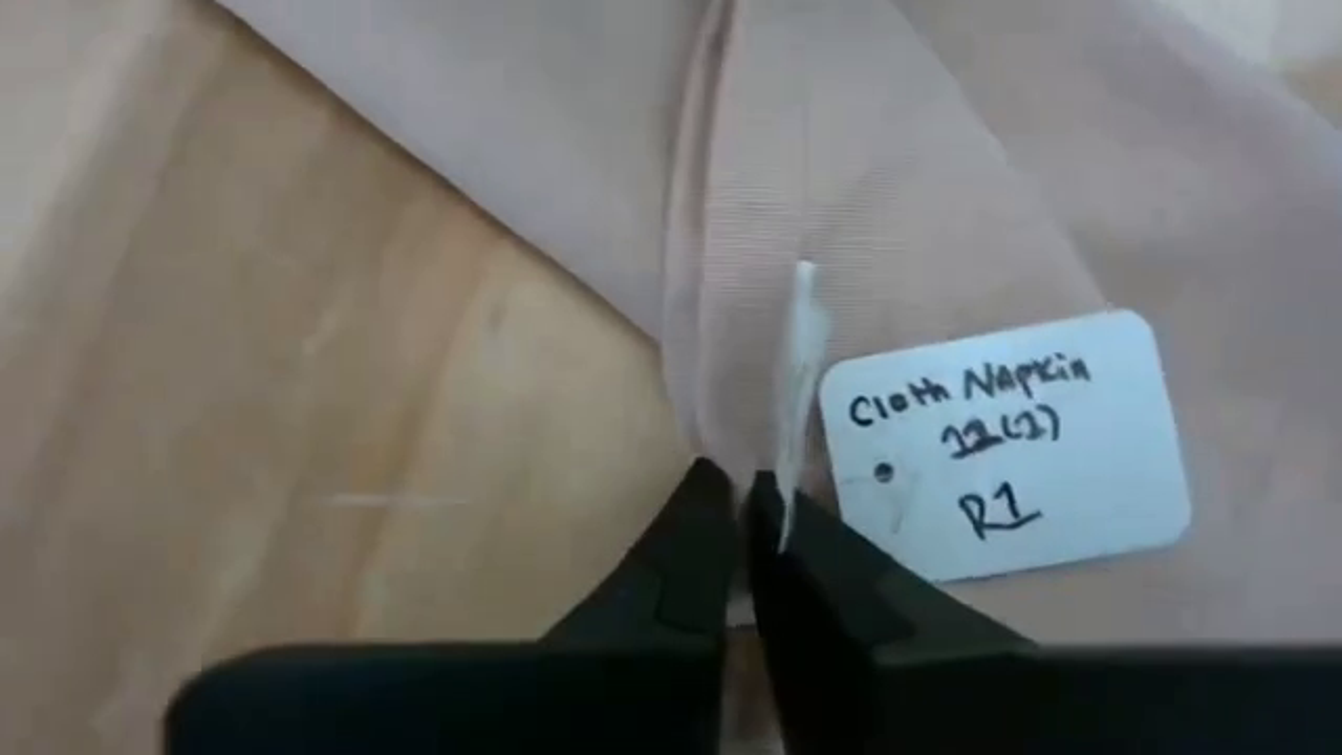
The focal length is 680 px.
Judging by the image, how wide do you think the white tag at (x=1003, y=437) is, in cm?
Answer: around 3.4 cm
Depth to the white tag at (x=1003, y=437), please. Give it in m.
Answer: around 0.100 m
